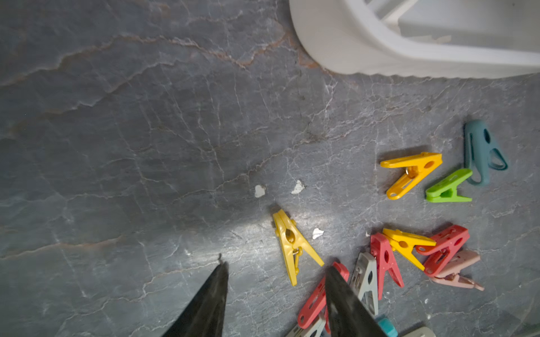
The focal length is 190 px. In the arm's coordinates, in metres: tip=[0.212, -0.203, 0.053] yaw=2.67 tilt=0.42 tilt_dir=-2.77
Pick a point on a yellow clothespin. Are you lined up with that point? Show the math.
Yellow clothespin: pixel (292, 245)
Where the gripper would land: (256, 229)
Error right in the picture ~ 0.023 m
Error up in the picture ~ -0.008 m
Picture right, in the arm's axes = (cos(yaw), sin(yaw)) = (cos(2.67), sin(2.67)) = (-0.891, 0.454)
Picture up, in the arm's axes = (-sin(yaw), cos(yaw)) = (-0.454, -0.891)
Move = error right * picture right + error up * picture up = 0.023 * (-0.891, 0.454) + (-0.008) * (-0.454, -0.891) = (-0.017, 0.018) m
Goal = tip + move = (0.212, -0.203) + (-0.017, 0.018) = (0.195, -0.185) m
Distance to move = sqrt((-0.017)**2 + 0.018**2) = 0.025 m
Lined up (within 0.02 m)? 0.025 >= 0.02, so no
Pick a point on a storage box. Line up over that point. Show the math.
Storage box: pixel (350, 50)
Where the gripper would land: (256, 229)
Error right in the picture ~ 0.040 m
Error up in the picture ~ 0.104 m
Picture right, in the arm's axes = (cos(yaw), sin(yaw)) = (cos(2.67), sin(2.67)) = (-0.891, 0.454)
Picture up, in the arm's axes = (-sin(yaw), cos(yaw)) = (-0.454, -0.891)
Move = error right * picture right + error up * picture up = 0.040 * (-0.891, 0.454) + 0.104 * (-0.454, -0.891) = (-0.083, -0.075) m
Goal = tip + move = (0.212, -0.203) + (-0.083, -0.075) = (0.129, -0.278) m
Distance to move = sqrt((-0.083)**2 + (-0.075)**2) = 0.112 m
Lined up already (within 0.02 m)? 0.112 >= 0.02, so no
